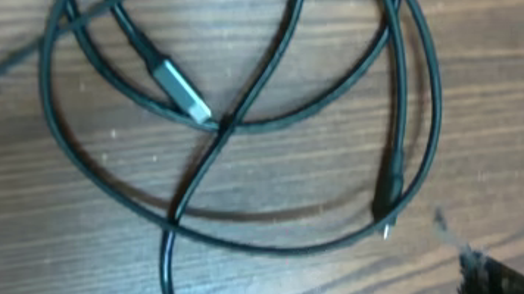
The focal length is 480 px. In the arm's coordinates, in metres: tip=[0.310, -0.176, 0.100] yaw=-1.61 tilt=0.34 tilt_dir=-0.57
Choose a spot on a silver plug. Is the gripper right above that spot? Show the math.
Silver plug: at (186, 94)
Where the gripper would land: (185, 145)
Gap right in the picture: about 0.000 m
Gap up in the picture: about 0.022 m
Picture right, in the arm's axes = (cos(yaw), sin(yaw)) = (cos(-1.61), sin(-1.61)) = (-0.039, -0.999)
Picture up, in the arm's axes = (-sin(yaw), cos(yaw)) = (0.999, -0.039)
Move = gap right * picture right + gap up * picture up = 0.000 * (-0.039, -0.999) + 0.022 * (0.999, -0.039) = (0.022, -0.001) m
Target = tip + move = (0.310, -0.176) + (0.022, -0.001) = (0.332, -0.177) m
Length of the move = sqrt(0.022^2 + (-0.001)^2) = 0.022 m
Lined up (within 0.02 m)? 0.022 >= 0.02, so no
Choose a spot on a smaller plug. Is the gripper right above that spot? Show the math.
Smaller plug: at (384, 202)
Where the gripper would land: (185, 145)
Gap right in the picture: about 0.092 m
Gap up in the picture: about -0.029 m
Picture right, in the arm's axes = (cos(yaw), sin(yaw)) = (cos(-1.61), sin(-1.61)) = (-0.039, -0.999)
Picture up, in the arm's axes = (-sin(yaw), cos(yaw)) = (0.999, -0.039)
Move = gap right * picture right + gap up * picture up = 0.092 * (-0.039, -0.999) + (-0.029) * (0.999, -0.039) = (-0.033, -0.091) m
Target = tip + move = (0.310, -0.176) + (-0.033, -0.091) = (0.277, -0.267) m
Length of the move = sqrt((-0.033)^2 + (-0.091)^2) = 0.097 m
Lined up (within 0.02 m)? 0.097 >= 0.02, so no
